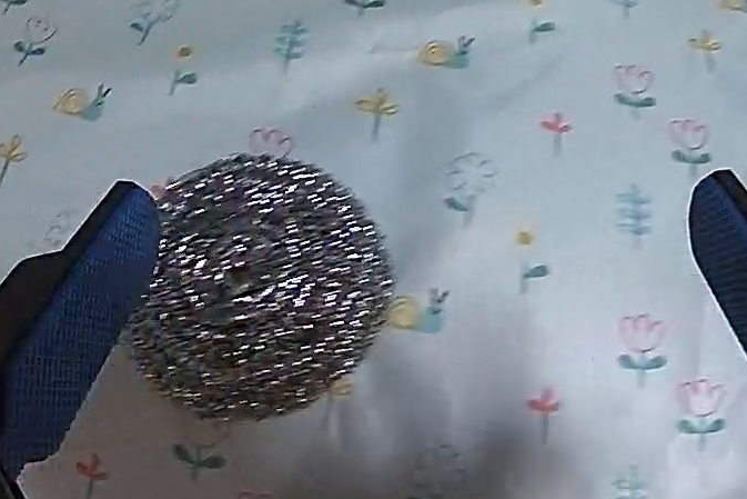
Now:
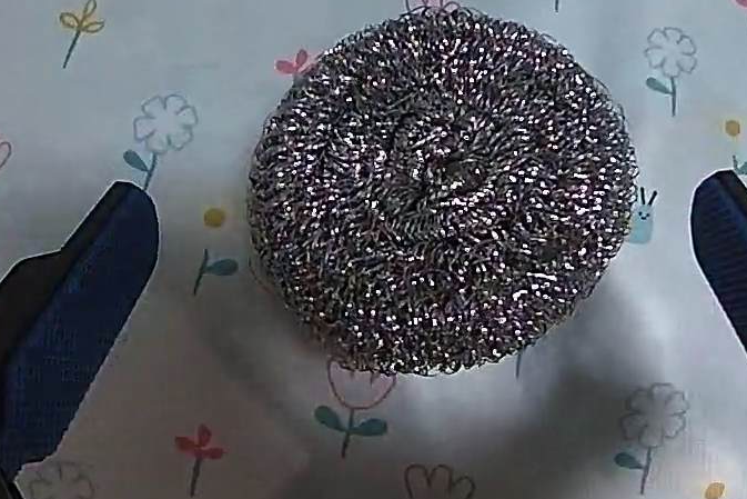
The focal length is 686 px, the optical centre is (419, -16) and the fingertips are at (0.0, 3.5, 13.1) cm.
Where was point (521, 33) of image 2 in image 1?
[308, 174]
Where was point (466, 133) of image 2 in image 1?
[256, 250]
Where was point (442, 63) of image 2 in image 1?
[245, 197]
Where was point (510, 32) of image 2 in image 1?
[299, 173]
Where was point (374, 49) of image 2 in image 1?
[201, 185]
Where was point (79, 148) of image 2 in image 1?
[10, 248]
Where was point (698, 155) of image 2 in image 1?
[488, 262]
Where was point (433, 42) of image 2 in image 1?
[242, 181]
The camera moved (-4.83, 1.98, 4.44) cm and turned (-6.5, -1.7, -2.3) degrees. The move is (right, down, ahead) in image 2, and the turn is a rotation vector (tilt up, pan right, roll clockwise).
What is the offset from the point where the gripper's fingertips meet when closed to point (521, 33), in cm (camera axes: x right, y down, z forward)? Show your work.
In image 1: (308, 174)
Lens distortion: small
With the camera's turn undone = (308, 174) rotated by (6.5, 1.7, 2.3) degrees = (325, 88)
Disparity in x = 325 − 521 = -196 px
Pixels from centre = 325 − 419 = -94 px
Depth = (focal length × move right − pixels from centre × move ahead) / disparity = (686 × (-4.83) − (-94) × 4.44) / (-196) = (-3313.38 − (-417.36)) / (-196) = -2896.02 / (-196) = 14.8 cm
Right of the camera = (x − centre x) × depth / focal length = (521 − 419) × 14.8 / 686 = 2.2 cm
Down from the camera = (y − centre y) × depth / focal length = (33 − (-16)) × 14.8 / 686 = 1.1 cm
From the fingertips = (right, down, depth) − fingertips = (2.2, 1.1, 14.8) − (0.0, 3.5, 13.1) = (2.2, -2.4, 1.7) cm
Between the fingers? no
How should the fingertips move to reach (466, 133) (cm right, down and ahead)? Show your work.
In image 1: (256, 250)
Lens distortion: too large to triangulate
Estimated depth ≈ 12.7 cm
Right of the camera = (x − centre x) × depth / focal length = (466 − 419) × 12.7 / 686 = 0.9 cm
Down from the camera = (y − centre y) × depth / focal length = (133 − (-16)) × 12.7 / 686 = 2.8 cm
From the fingertips = (right, down, depth) − fingertips = (0.9, 2.8, 12.7) − (0.0, 3.5, 13.1) = (0.9, -0.7, -0.4) cm
Between the fingers? yes
